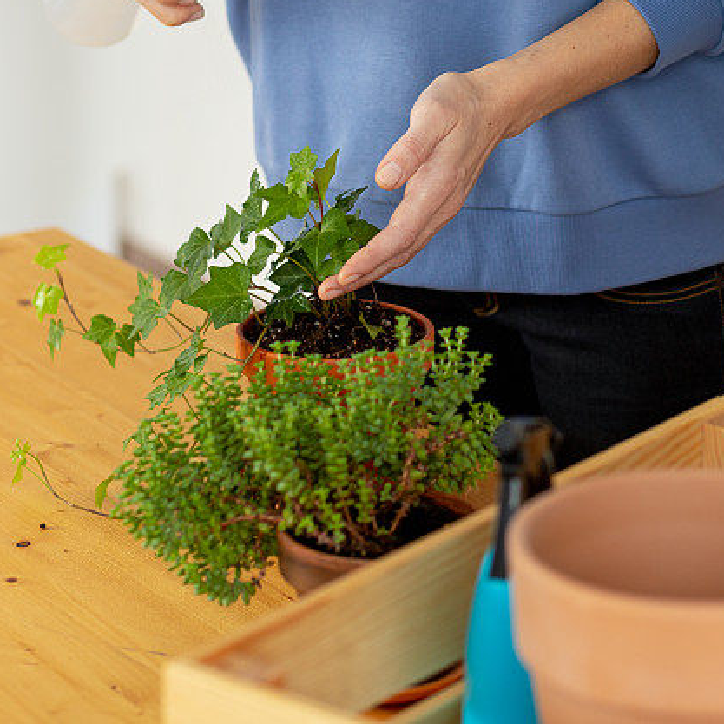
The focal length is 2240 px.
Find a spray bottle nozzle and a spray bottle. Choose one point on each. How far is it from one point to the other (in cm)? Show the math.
Spray bottle nozzle: pixel (521, 473), depth ≈ 112.6 cm
Spray bottle: pixel (493, 591), depth ≈ 111.9 cm
Gap in the image plane ≈ 6.0 cm
Depth gap = 112.6 - 111.9 = 0.7 cm
Distance = sqrt(gap in the image plane^2 + depth gap^2) = sqrt(6.0^2 + 0.7^2) = 6.0 cm
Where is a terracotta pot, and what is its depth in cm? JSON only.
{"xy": [335, 565], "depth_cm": 126.9}
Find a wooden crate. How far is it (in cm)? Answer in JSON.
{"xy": [441, 575], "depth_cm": 118.8}
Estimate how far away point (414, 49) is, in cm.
178.1
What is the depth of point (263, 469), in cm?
127.2
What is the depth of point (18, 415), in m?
1.801
